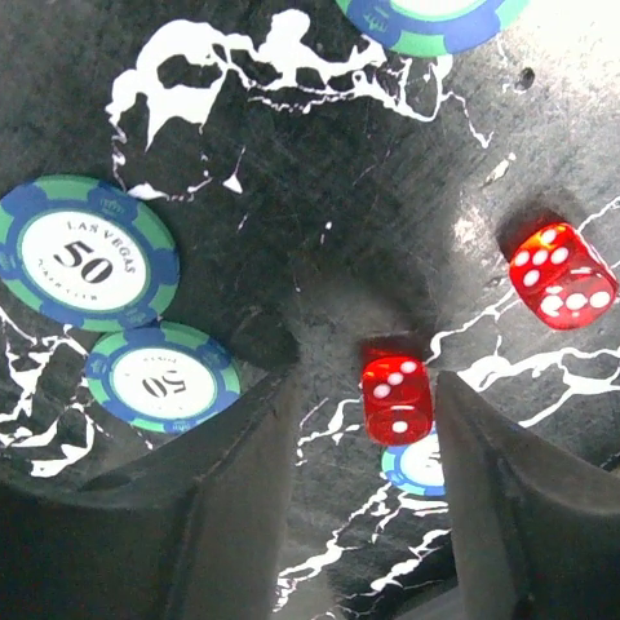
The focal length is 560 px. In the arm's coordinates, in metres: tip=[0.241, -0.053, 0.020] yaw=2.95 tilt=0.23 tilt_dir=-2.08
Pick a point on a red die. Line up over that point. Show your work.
Red die: at (397, 399)
Spot straight below the gripper: (364, 381)
Offset right in the picture: about 0.008 m
Offset up in the picture: about 0.000 m
Picture right, in the arm's axes = (cos(yaw), sin(yaw)) = (cos(2.95), sin(2.95)) = (-0.982, 0.190)
Picture up, in the arm's axes = (-sin(yaw), cos(yaw)) = (-0.190, -0.982)
Move = offset right * picture right + offset up * picture up = 0.008 * (-0.982, 0.190) + 0.000 * (-0.190, -0.982) = (-0.008, 0.002) m
Target = tip + move = (0.241, -0.053) + (-0.008, 0.002) = (0.233, -0.051) m
Distance to move = sqrt((-0.008)^2 + 0.002^2) = 0.008 m
Lined up already (within 0.02 m)? 0.008 < 0.02, so yes
